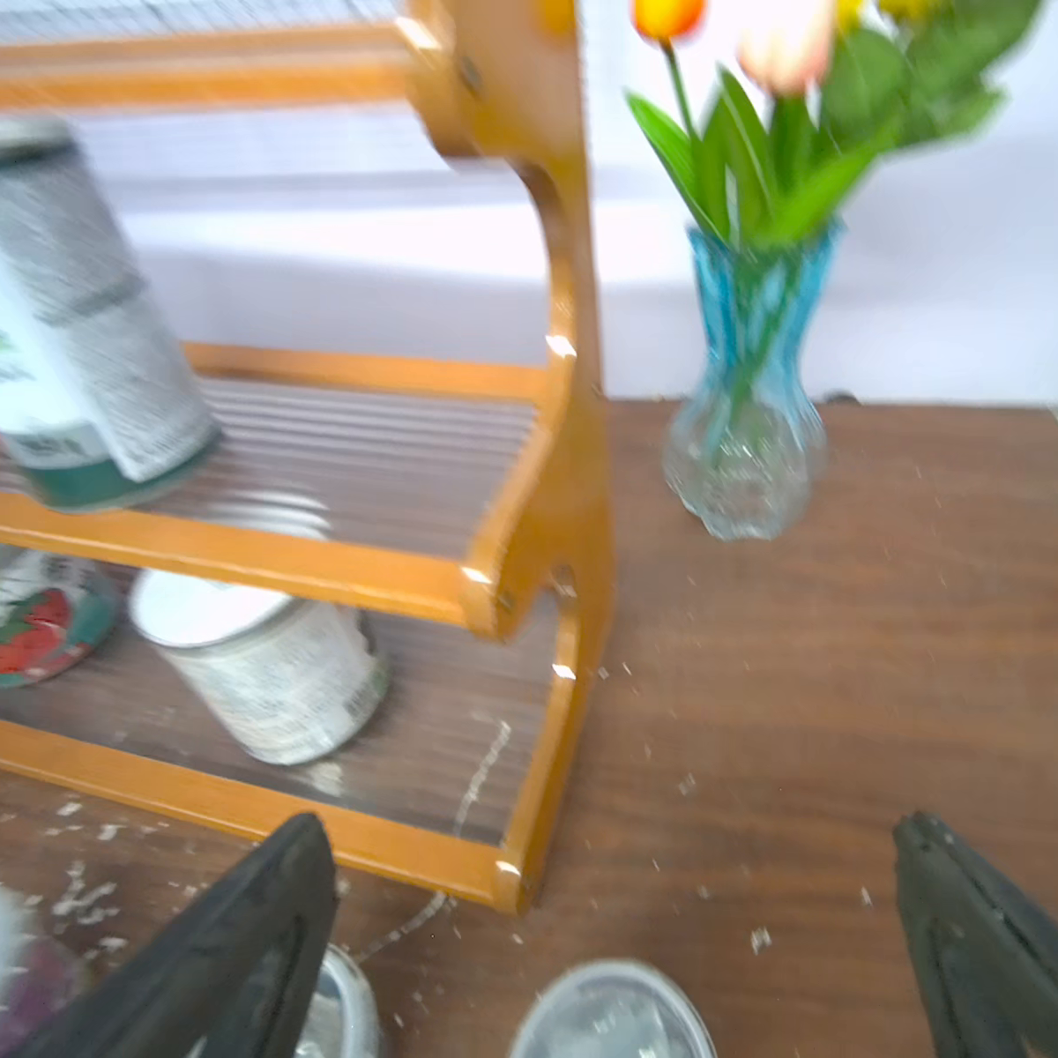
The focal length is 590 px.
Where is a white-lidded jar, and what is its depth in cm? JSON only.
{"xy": [287, 674], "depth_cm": 27.7}
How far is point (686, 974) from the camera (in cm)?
25.4
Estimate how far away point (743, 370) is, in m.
0.37
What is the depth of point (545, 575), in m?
0.23
